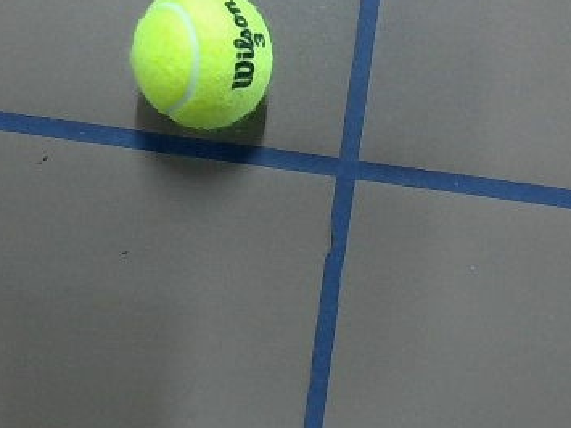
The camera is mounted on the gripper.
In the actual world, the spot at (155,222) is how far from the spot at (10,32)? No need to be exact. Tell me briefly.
13 centimetres or so.
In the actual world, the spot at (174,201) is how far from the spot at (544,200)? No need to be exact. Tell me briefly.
20 centimetres or so.
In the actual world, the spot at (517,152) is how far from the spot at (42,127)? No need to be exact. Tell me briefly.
25 centimetres or so.
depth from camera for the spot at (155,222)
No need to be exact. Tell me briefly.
Estimated at 39 centimetres.
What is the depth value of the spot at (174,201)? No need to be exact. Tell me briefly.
39 centimetres.
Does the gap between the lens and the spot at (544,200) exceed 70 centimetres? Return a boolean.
False
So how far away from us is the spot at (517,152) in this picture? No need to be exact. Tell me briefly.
The spot at (517,152) sits about 40 centimetres away.
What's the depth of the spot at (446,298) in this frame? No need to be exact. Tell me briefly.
That's 39 centimetres.
